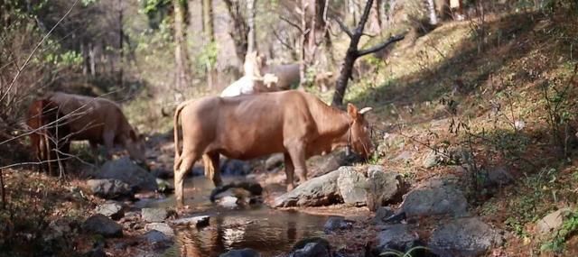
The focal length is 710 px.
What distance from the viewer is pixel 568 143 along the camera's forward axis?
8.41 m

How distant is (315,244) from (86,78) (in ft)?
94.2

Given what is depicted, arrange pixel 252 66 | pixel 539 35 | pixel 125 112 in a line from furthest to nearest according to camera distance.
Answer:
pixel 125 112, pixel 252 66, pixel 539 35

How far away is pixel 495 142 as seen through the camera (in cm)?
952

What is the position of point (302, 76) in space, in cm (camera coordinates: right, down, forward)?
(41, -154, 2088)

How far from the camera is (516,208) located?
7.46 m

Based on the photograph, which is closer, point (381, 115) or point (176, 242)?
point (176, 242)

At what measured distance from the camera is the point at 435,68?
53.3ft

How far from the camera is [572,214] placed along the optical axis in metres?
6.68

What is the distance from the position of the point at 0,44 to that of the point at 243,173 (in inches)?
311

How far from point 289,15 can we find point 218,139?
59.6 feet

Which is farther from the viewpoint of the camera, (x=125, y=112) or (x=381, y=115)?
(x=125, y=112)

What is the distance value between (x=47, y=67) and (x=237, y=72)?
1328 cm

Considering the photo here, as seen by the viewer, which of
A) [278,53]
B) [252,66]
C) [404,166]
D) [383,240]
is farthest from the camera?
[278,53]

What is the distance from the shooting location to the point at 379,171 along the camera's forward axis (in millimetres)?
9891

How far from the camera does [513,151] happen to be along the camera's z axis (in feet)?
29.9

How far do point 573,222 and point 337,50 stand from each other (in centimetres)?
1827

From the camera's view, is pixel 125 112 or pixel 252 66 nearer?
pixel 252 66

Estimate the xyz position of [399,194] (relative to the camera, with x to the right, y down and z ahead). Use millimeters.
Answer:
(1509, 899, 9711)

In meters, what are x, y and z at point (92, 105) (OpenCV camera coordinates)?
(-4.42, -0.53, 16.03)

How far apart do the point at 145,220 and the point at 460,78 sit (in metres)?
7.45

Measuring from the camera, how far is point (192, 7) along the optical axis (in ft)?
114

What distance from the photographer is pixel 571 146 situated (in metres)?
8.38
